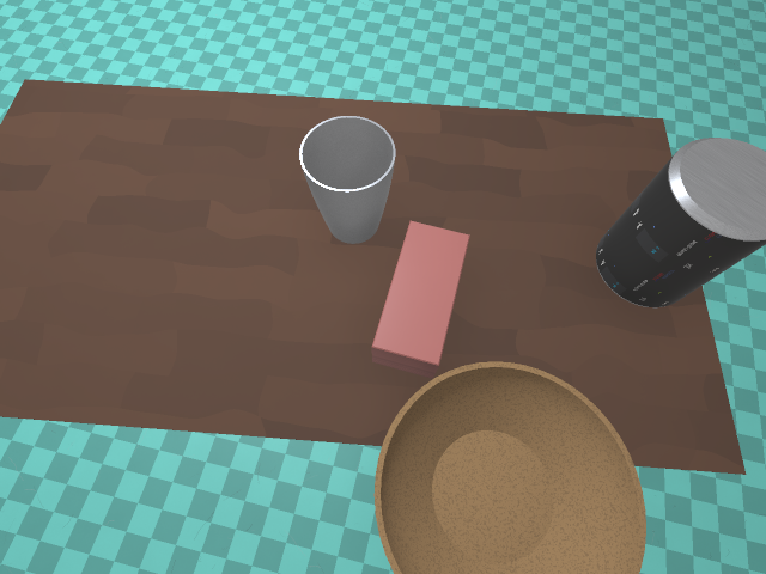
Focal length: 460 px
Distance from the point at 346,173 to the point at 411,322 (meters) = 0.136
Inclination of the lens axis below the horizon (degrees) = 66
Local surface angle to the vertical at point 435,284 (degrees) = 90
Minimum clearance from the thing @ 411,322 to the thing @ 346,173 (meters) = 0.022
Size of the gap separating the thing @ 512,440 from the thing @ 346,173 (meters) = 0.123
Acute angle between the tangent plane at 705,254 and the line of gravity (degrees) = 0
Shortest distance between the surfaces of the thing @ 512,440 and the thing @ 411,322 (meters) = 0.008
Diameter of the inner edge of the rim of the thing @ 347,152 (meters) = 0.061
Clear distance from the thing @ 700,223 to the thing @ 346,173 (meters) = 0.165
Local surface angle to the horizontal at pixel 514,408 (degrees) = 45
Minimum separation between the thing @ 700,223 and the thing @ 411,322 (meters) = 0.106
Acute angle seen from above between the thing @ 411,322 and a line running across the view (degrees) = 74
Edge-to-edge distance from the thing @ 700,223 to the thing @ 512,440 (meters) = 0.101
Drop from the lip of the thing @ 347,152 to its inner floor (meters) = 0.082
